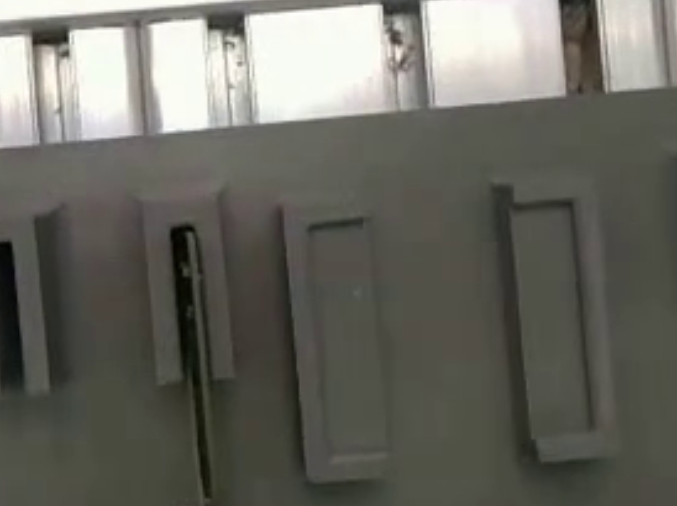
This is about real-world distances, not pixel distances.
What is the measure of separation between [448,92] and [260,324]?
0.067 metres

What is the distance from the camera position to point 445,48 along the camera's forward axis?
226 mm

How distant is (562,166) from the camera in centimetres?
22.4

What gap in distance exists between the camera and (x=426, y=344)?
0.727 feet

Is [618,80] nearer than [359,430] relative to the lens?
No

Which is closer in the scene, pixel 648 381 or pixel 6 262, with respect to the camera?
pixel 6 262

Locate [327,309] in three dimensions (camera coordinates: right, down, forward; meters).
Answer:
(-0.003, 0.012, 0.210)

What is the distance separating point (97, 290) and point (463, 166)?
8.4cm

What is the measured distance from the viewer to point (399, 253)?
21.9 cm

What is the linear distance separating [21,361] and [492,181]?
0.107 m

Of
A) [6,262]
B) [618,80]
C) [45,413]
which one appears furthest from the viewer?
[618,80]

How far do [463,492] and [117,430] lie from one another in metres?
0.077

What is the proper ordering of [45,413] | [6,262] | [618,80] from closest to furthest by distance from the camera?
[6,262] < [45,413] < [618,80]

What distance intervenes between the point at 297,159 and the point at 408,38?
40mm

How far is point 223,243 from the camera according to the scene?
212 mm

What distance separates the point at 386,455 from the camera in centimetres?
21.2

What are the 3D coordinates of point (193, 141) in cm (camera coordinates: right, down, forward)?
(-3.1, -2.4, 21.1)

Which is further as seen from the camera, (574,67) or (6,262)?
(574,67)

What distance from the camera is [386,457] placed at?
21.1 centimetres

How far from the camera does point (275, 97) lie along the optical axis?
0.220m

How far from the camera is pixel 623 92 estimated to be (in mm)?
226

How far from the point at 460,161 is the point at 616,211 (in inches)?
1.41

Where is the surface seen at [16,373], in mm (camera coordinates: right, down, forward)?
(-64, 24, 190)
